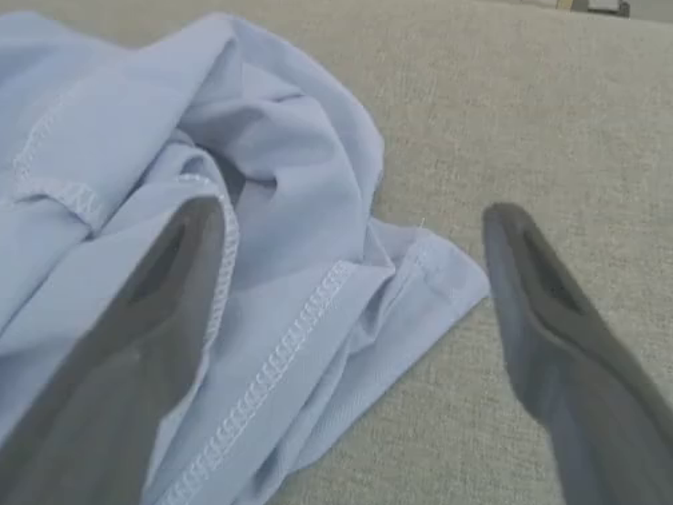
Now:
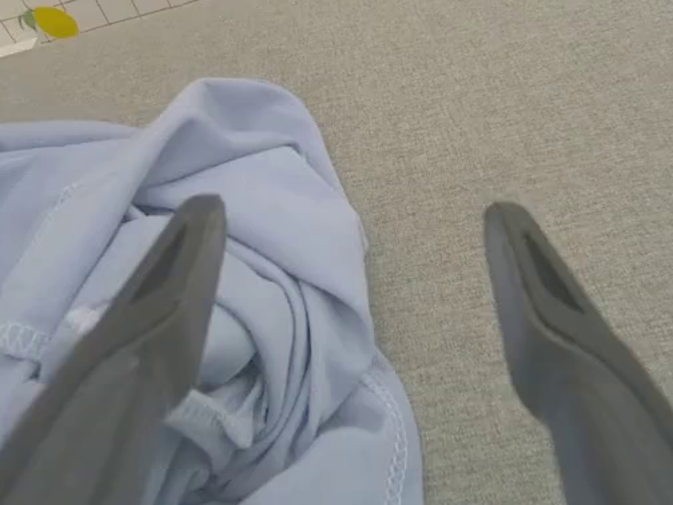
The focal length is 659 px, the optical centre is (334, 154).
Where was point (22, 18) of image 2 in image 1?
out of view
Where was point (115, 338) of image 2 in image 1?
on the gripper
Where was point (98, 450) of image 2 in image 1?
on the gripper
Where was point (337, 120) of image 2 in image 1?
out of view
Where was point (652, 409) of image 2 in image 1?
on the gripper
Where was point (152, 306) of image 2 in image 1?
on the gripper
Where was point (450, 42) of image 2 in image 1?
out of view
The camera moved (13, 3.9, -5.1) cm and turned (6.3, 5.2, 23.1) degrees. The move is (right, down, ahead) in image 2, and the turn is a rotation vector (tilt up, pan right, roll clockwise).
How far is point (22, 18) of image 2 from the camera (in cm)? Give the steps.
In image 1: out of view, so can't triangulate
Estimated depth ≈ 96.2 cm
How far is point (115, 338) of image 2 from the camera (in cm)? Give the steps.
In image 1: it moves with the camera, so can't triangulate
Estimated depth ≈ 7.9 cm
